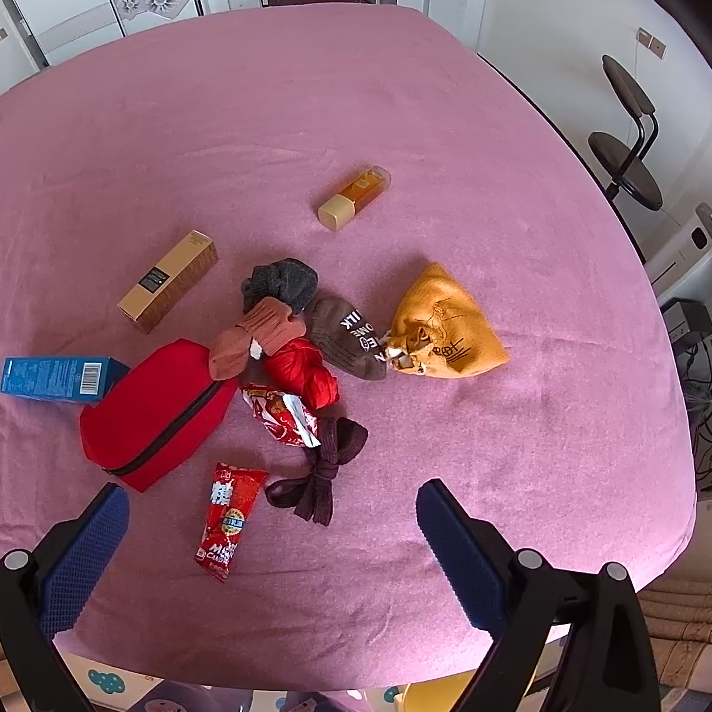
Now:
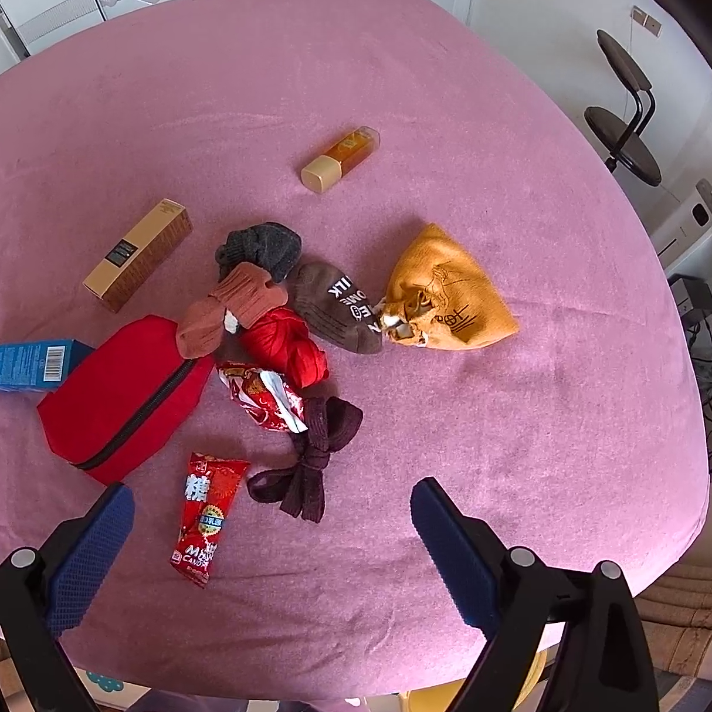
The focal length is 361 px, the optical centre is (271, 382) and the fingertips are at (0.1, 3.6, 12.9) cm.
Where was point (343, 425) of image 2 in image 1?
[350, 442]
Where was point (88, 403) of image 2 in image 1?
[126, 417]
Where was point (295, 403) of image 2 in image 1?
[311, 422]
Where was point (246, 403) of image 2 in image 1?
[268, 421]
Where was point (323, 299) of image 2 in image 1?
[336, 331]
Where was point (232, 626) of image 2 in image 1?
[247, 617]
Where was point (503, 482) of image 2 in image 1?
[490, 494]
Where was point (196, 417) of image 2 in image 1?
[220, 431]
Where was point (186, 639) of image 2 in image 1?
[205, 630]
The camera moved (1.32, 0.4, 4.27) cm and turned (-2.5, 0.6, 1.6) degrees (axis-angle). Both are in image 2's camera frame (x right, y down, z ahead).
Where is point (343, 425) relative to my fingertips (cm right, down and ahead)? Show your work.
In image 1: (350, 442)
Lens distortion: small
With the camera's turn undone = (350, 442) rotated by (2.5, -0.6, -1.6) degrees = (347, 424)
Parallax in x = 347 - 343 = 4 px, too small to triangulate
Depth by eye ≈ 24.9 cm
Right of the camera = (x - centre x) × depth / focal length = (343 - 271) × 24.9 / 361 = 5.0 cm
Down from the camera = (y - centre y) × depth / focal length = (425 - 382) × 24.9 / 361 = 3.0 cm
Offset = (right, down, depth) - fingertips = (5.0, 3.0, 24.9) - (0.1, 3.6, 12.9) = (4.9, -0.6, 12.0) cm
If I closed now, would that point be between the fingertips? no
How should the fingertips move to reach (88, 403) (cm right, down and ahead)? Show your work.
In image 1: (126, 417)
Lens distortion: too large to triangulate
Depth by eye ≈ 26.2 cm
Right of the camera ≈ -14.7 cm
Down from the camera ≈ 1.6 cm
Offset = (right, down, depth) - fingertips = (-14.7, 1.6, 26.2) - (0.1, 3.6, 12.9) = (-14.8, -2.0, 13.3) cm
If I closed now, would that point be between the fingertips? no
